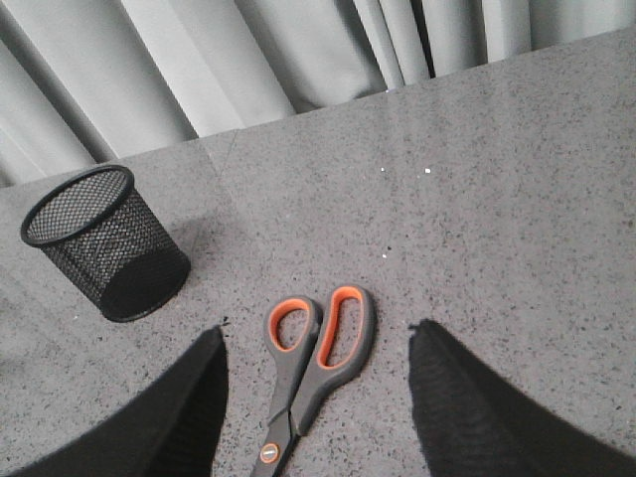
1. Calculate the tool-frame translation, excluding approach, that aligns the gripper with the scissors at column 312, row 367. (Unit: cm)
Move the gripper 0.4 centimeters to the left and 11.1 centimeters down.
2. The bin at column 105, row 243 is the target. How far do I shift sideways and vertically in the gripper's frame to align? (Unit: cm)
The in-plane displacement from the gripper axis to the bin at column 105, row 243 amounts to 15.1 centimeters to the left and 6.2 centimeters down.
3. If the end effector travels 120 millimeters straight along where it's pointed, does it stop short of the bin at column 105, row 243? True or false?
true
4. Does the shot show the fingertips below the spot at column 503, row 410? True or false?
False.
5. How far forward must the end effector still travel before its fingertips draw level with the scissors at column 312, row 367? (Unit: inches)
The scissors at column 312, row 367: 5.8 inches.
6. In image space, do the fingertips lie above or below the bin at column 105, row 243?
In the image, the fingertips are below the bin at column 105, row 243.
